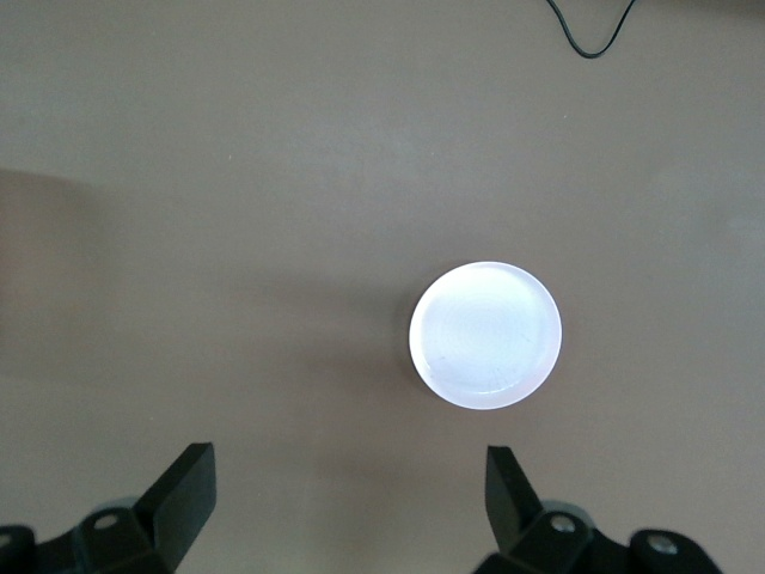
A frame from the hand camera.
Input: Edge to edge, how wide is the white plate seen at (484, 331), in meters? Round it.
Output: About 0.18m.
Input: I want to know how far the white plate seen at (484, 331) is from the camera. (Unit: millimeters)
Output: I'd say 574mm.
